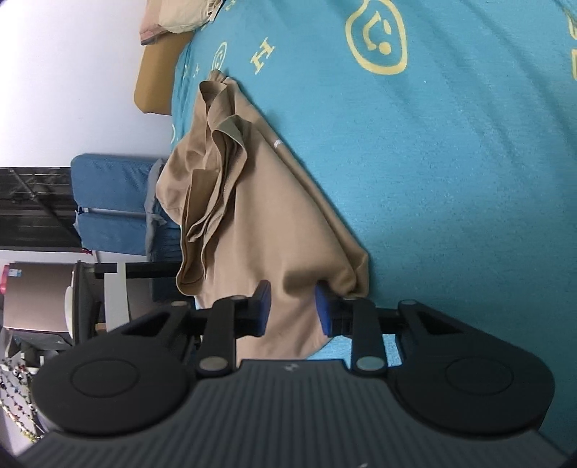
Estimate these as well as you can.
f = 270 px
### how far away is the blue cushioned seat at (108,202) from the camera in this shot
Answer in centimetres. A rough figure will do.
It's about 129 centimetres away.

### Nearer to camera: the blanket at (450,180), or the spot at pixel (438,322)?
The spot at pixel (438,322), it seems.

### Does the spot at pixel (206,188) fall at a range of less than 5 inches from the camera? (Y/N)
N

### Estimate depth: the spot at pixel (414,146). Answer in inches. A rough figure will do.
That's 5 inches.

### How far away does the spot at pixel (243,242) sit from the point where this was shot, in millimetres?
It's about 212 millimetres away.

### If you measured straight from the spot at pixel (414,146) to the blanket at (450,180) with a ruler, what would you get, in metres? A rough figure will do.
Close to 0.03 metres.

